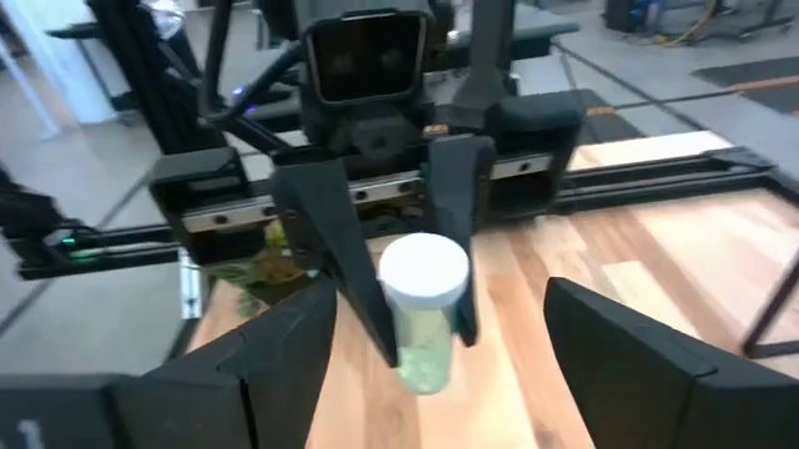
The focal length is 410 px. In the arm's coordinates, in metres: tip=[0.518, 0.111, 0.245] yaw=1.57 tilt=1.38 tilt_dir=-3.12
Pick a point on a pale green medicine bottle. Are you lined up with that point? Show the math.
Pale green medicine bottle: pixel (422, 270)
Where the gripper would land if lowered vertically: (445, 300)
Error right in the image ≈ -0.006 m
Error up in the image ≈ 0.011 m
Image right, in the arm's axes = (cos(yaw), sin(yaw)) = (cos(1.57), sin(1.57)) = (0.001, 1.000)
Image up, in the arm's axes = (-sin(yaw), cos(yaw)) = (-1.000, 0.001)
Move = error right · image right + error up · image up = -0.006 · (0.001, 1.000) + 0.011 · (-1.000, 0.001) = (-0.011, -0.006) m
Goal = tip + move = (0.518, 0.111) + (-0.011, -0.006) = (0.507, 0.105) m
Distance to move = √((-0.011)² + (-0.006)²) = 0.013 m
Lined up (within 0.02 m)? 0.013 < 0.02, so yes
